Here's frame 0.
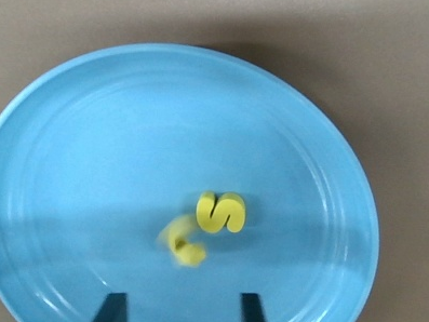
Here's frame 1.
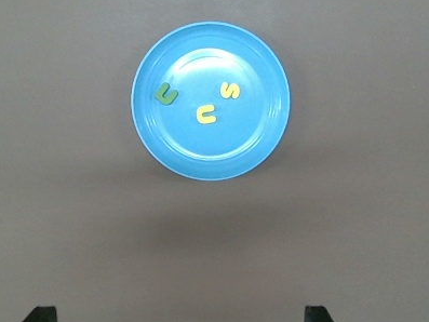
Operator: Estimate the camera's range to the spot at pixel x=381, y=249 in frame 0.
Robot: 22.2 cm or so.
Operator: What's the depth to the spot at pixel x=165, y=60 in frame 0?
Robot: Looks like 17.7 cm.
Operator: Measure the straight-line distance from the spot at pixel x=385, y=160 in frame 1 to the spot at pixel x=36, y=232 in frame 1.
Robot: 48.9 cm
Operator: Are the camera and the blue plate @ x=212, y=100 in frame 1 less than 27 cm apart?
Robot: no
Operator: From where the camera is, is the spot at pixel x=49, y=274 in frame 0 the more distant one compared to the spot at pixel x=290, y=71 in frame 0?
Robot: yes
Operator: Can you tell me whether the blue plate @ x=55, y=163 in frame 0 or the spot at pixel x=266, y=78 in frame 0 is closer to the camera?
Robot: The spot at pixel x=266, y=78 in frame 0 sits closer.
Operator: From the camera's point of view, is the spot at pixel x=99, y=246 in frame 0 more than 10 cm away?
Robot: yes
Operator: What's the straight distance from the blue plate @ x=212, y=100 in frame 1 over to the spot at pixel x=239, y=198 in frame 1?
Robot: I'd say 13.7 cm.
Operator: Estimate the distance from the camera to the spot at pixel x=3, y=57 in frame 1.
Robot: I'd say 53.1 cm.
